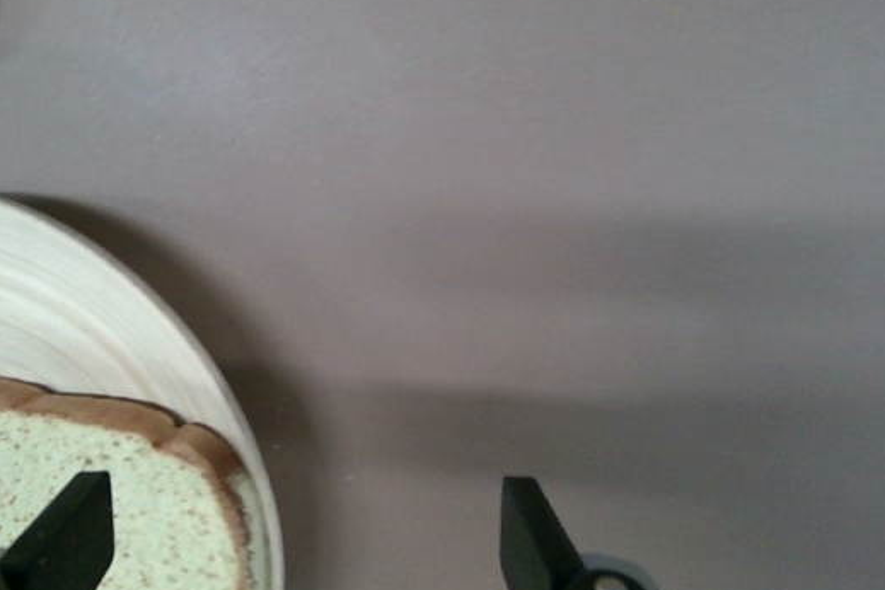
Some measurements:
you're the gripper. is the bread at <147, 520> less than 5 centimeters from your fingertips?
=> No.
